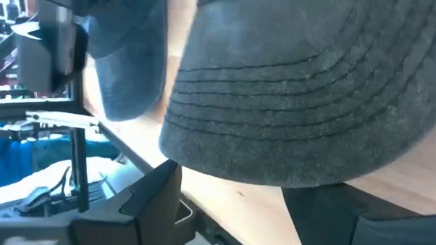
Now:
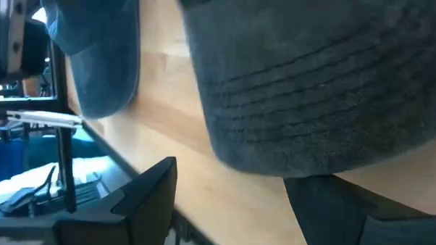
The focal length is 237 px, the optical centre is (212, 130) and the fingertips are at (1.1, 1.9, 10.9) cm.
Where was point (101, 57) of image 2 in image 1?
[128, 60]
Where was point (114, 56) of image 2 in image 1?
[142, 59]
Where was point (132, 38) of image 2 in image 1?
[160, 42]
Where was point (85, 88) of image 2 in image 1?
[111, 90]
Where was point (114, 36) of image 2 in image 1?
[142, 40]
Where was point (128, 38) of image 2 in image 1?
[155, 42]
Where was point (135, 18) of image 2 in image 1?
[162, 23]
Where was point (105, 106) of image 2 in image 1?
[130, 108]
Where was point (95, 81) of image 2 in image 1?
[121, 84]
